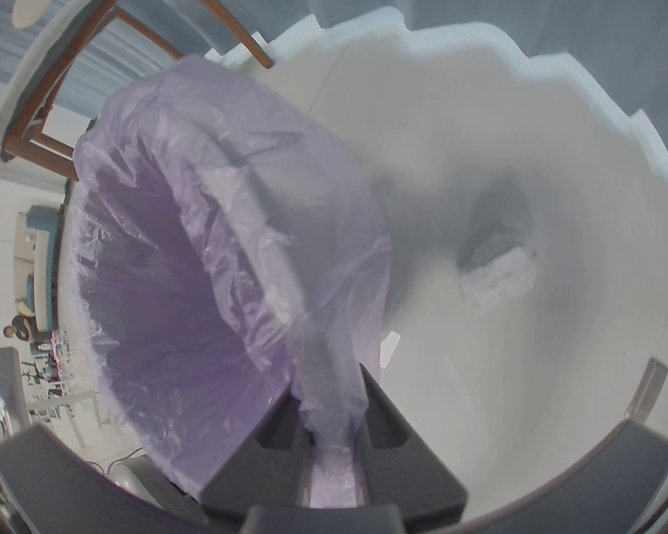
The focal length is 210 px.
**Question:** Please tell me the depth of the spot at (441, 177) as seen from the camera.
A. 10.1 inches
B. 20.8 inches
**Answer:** A

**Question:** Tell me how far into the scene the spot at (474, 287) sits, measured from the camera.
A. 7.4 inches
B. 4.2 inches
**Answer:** A

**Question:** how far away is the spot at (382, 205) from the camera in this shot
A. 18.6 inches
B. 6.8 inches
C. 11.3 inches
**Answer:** C

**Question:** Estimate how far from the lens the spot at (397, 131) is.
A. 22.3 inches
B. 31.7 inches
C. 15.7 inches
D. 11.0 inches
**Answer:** D

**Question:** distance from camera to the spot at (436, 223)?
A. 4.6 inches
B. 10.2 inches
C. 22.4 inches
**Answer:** B

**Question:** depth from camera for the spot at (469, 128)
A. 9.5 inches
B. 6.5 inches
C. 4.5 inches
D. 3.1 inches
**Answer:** A

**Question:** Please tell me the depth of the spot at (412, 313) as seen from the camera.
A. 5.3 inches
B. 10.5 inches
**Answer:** B

